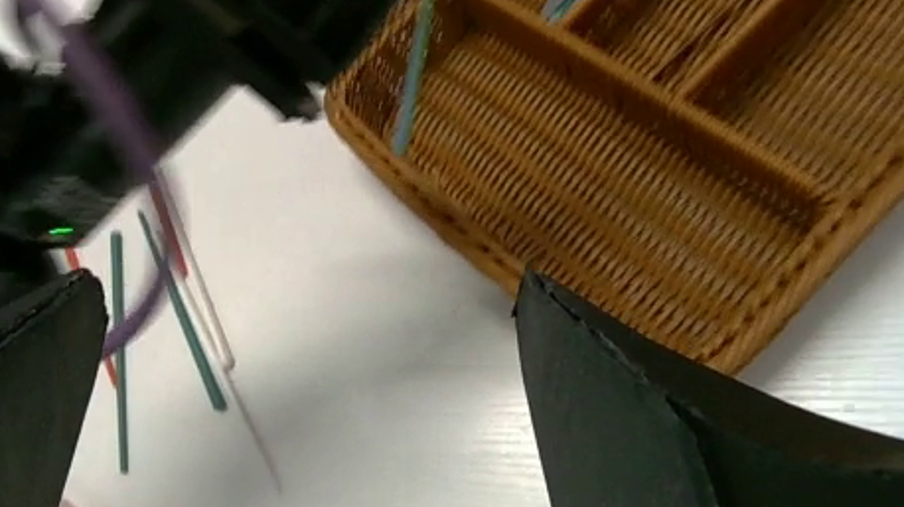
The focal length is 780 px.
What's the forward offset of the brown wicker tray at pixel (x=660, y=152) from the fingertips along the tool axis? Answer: approx. 22.3 centimeters
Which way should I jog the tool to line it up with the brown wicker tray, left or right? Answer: right
